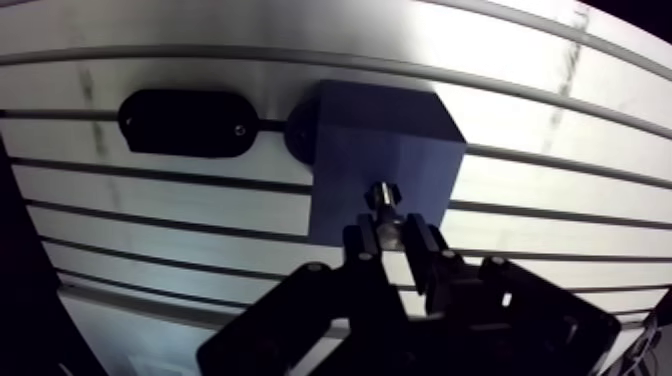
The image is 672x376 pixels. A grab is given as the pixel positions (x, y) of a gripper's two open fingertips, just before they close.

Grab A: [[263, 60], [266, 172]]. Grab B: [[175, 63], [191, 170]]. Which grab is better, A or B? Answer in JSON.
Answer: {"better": "B", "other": "slips"}

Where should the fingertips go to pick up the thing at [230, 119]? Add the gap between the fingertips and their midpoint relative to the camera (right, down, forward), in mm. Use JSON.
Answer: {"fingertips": [[184, 168], [186, 64]], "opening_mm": 81, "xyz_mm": [-95, -50, 250]}

